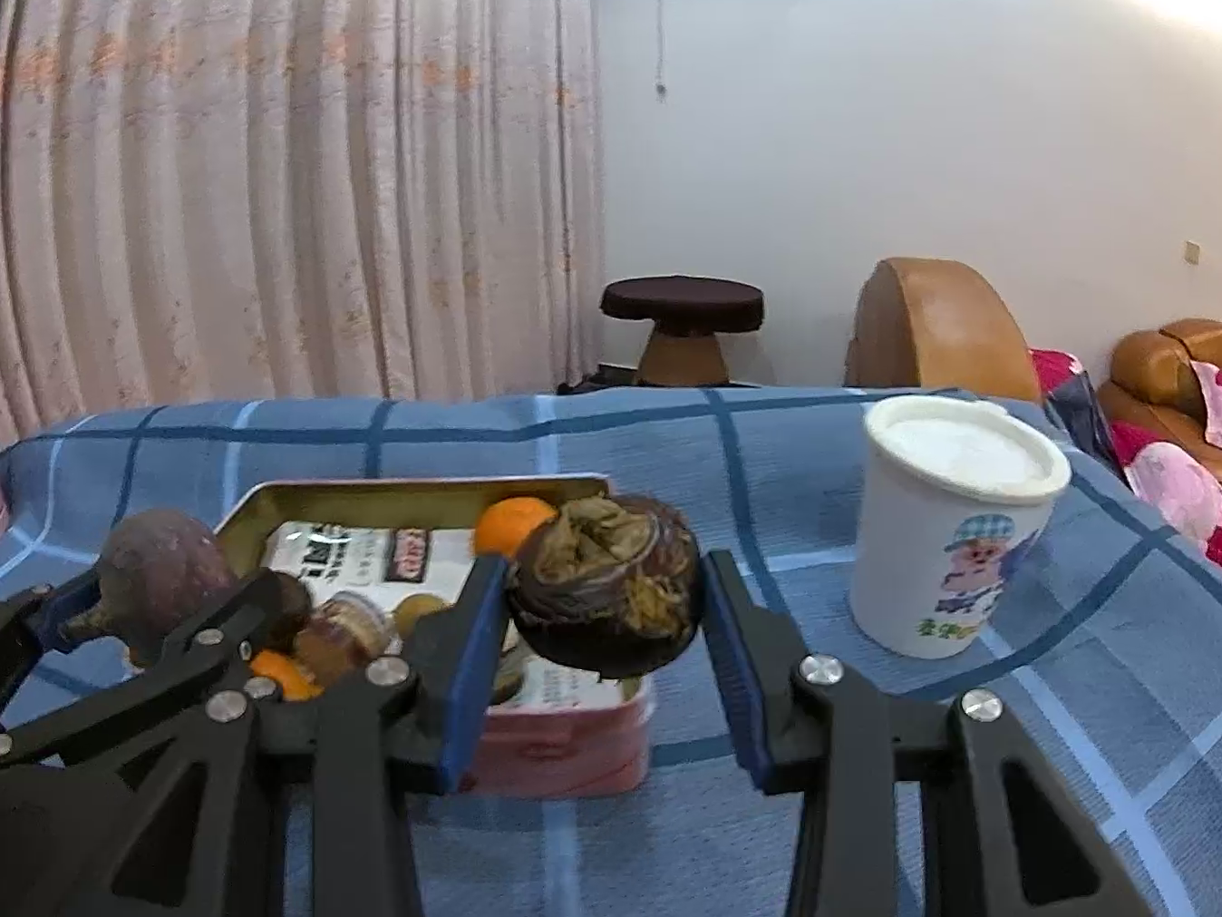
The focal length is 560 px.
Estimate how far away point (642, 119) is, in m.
2.232
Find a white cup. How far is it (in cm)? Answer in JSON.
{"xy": [961, 482], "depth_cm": 16.7}
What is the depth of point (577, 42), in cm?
195.6
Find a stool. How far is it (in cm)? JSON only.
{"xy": [689, 310], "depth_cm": 191.5}
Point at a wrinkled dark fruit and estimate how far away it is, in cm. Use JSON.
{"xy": [604, 592], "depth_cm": 10.1}
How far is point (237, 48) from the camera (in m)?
0.813
